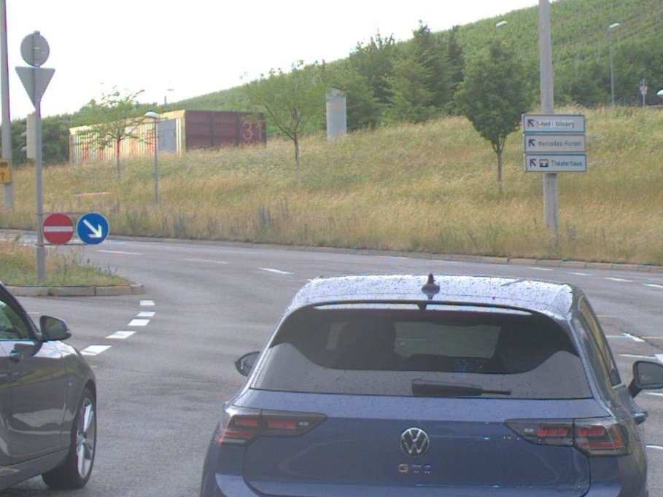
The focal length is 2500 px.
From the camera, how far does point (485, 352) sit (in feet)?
29.5

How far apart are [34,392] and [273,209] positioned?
214ft

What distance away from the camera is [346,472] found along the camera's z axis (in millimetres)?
8964

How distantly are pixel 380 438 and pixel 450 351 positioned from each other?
0.41 metres

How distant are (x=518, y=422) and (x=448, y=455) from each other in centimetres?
29

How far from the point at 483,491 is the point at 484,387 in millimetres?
373

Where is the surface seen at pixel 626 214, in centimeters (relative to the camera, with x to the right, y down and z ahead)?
(793, -91, 6714)

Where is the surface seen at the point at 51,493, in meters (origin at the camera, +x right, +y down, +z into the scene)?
(-1.70, 1.48, 15.16)

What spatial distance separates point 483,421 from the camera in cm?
893

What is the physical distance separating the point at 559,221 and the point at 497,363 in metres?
59.5

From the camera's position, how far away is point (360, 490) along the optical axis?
8.96 meters

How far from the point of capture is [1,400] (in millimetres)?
13272

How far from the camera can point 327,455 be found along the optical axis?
354 inches

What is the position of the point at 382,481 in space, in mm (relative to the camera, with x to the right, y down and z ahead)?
(182, 828, 8929)

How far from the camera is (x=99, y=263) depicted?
5123 cm

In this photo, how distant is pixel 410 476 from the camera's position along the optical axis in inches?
351

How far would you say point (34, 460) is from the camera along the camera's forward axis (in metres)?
13.8

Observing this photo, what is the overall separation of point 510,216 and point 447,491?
6283cm
